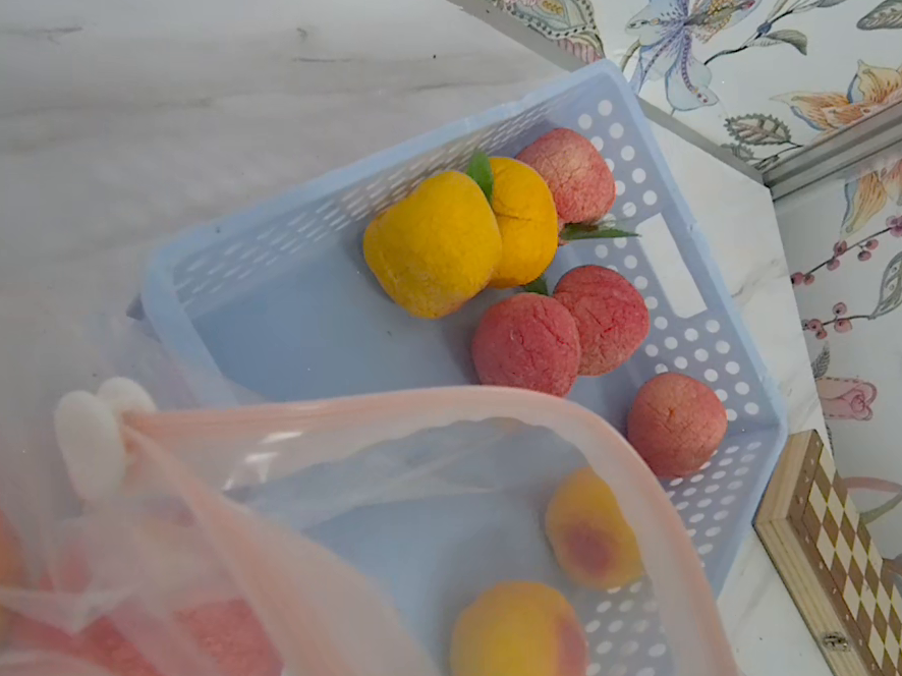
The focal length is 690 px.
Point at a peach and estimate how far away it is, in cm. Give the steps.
Location: (513, 639)
Edges: (449, 658), (586, 658)
Span in the image = 586 - 449 = 137 px
Physical span ≈ 6.1 cm
Distance = focal length * physical span / span in the image = 690 * 6.1 / 137 = 30.7 cm
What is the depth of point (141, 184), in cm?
28.4
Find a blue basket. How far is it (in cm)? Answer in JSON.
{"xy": [263, 304], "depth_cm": 30.1}
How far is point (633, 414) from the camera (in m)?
0.45
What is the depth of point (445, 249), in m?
0.31
